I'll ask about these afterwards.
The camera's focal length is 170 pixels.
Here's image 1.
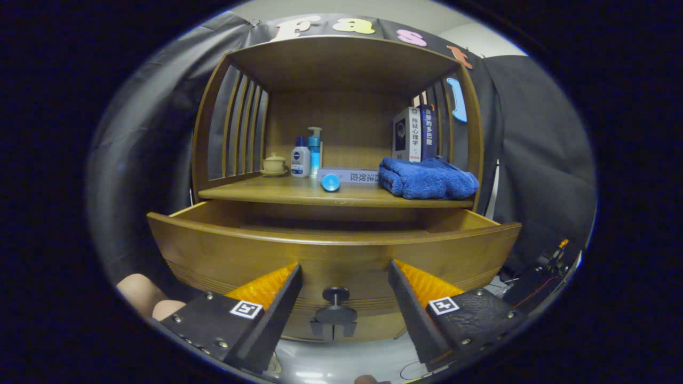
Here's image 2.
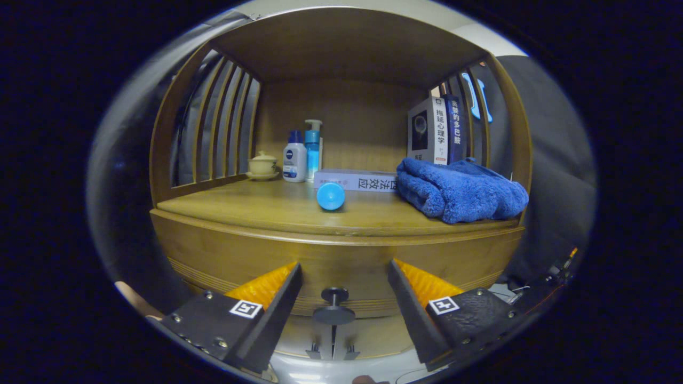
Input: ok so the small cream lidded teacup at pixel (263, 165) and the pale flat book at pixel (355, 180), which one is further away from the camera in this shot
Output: The small cream lidded teacup, I'd say.
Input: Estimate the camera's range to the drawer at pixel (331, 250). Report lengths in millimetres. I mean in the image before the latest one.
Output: Estimated at 140 mm.
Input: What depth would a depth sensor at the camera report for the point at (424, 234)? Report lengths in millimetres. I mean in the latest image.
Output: The camera is 154 mm from the point at (424, 234).
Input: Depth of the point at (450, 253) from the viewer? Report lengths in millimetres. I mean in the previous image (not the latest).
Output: It's 151 mm away.
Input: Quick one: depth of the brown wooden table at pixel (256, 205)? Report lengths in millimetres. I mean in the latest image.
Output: Around 196 mm.
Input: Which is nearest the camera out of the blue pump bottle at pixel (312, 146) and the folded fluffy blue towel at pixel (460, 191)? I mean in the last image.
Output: The folded fluffy blue towel is nearer the lens.
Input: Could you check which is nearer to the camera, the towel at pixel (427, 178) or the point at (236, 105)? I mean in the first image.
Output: The towel at pixel (427, 178), by the look of it.
